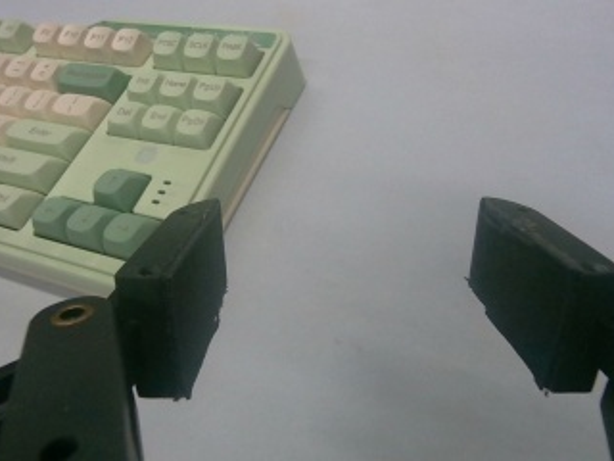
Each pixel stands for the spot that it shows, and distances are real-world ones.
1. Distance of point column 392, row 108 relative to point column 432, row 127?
That's roughly 25 mm.
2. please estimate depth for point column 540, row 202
That's 171 mm.
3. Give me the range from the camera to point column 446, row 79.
223 mm from the camera.
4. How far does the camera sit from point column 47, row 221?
Maybe 169 mm.
